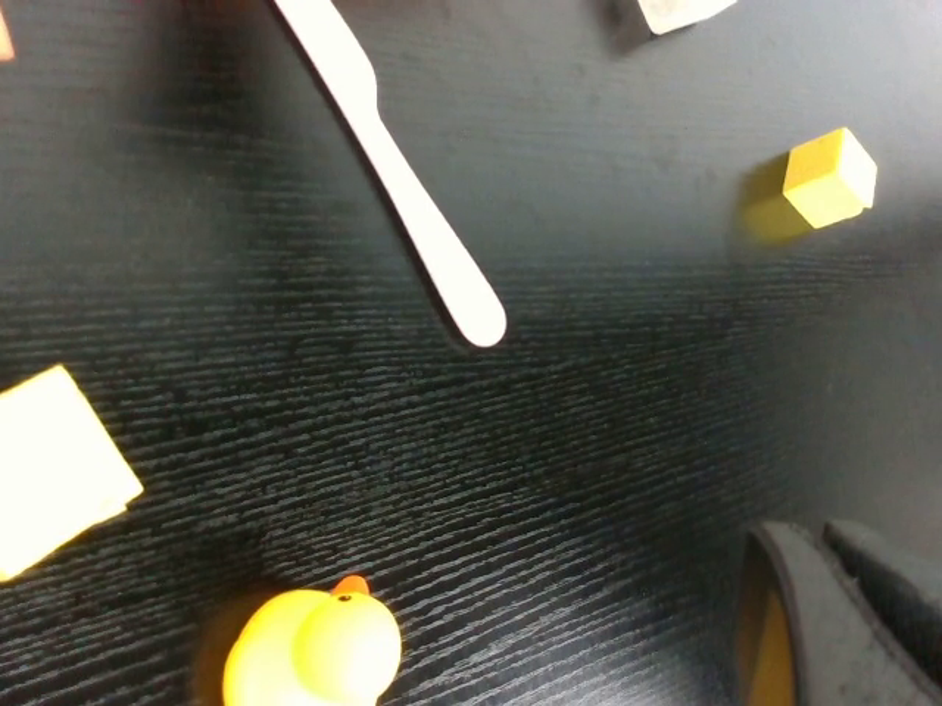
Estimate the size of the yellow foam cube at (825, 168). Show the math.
Real size: about 5.4 cm
Edge pixels: (813, 139), (846, 218)
Size in pixels = sqrt((846 - 813)^2 + (218 - 139)^2) = 86 px
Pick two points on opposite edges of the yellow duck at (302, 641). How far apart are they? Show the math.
Real size: about 4.9 cm
Edge pixels: (236, 641), (401, 641)
Size in pixels = 401 - 236 = 165 px
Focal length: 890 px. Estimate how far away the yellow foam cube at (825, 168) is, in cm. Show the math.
Depth = focal length * real size / size in pixels = 890 * 5.4 / 86 = 55.9 cm
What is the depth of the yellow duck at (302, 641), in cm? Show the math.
Depth = focal length * real size / size in pixels = 890 * 4.9 / 165 = 26.4 cm
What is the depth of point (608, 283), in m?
0.425
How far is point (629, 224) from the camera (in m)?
0.448
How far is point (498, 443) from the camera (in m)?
0.356
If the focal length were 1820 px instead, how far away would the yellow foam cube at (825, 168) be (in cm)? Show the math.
Depth = focal length * real size / size in pixels = 1820 * 5.4 / 86 = 114.3 cm
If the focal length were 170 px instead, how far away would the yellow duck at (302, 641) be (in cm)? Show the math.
Depth = focal length * real size / size in pixels = 170 * 4.9 / 165 = 5.0 cm
